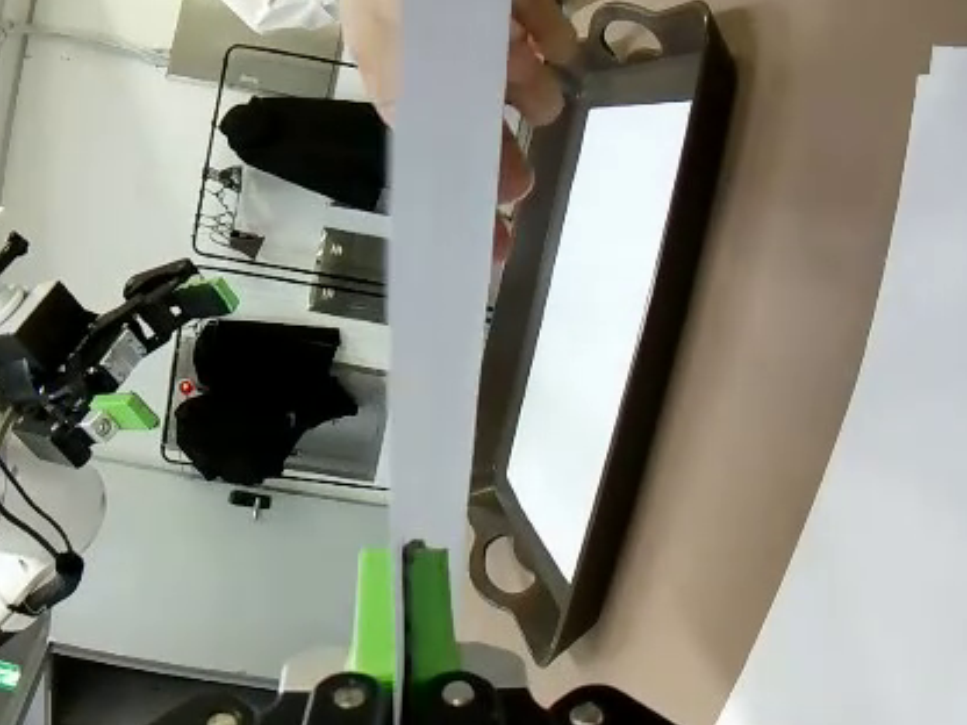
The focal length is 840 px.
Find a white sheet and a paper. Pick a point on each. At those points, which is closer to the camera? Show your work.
White sheet: pixel (598, 296), depth ≈ 54.8 cm
Paper: pixel (940, 682), depth ≈ 20.8 cm
Depths: 20.8 < 54.8
Closer to the camera: paper
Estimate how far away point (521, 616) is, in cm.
52.8
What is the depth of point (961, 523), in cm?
21.7
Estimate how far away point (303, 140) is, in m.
3.650
